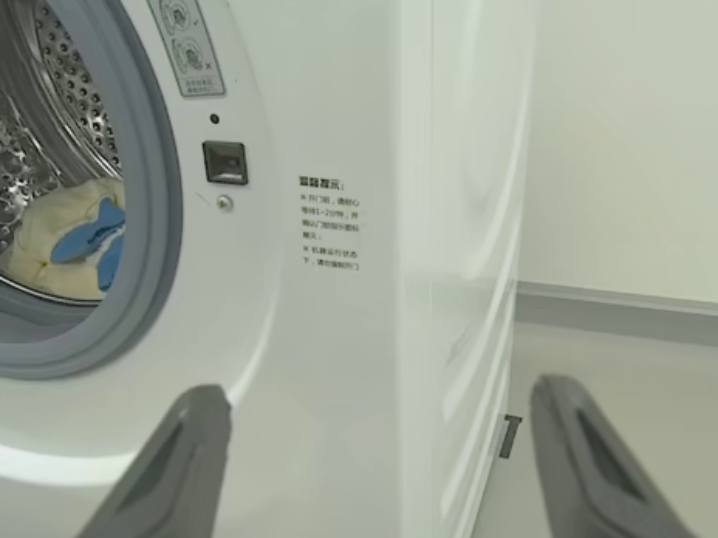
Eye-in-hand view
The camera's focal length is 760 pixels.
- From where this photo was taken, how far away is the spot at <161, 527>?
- That's 8.2cm.
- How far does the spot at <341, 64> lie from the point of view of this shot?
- 32.2cm.
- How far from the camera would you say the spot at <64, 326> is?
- Maybe 51.1cm.
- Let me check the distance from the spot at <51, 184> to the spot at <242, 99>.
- Around 43.5cm, point to point.
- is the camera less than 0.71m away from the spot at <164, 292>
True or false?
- true
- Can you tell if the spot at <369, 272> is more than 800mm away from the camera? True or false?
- false
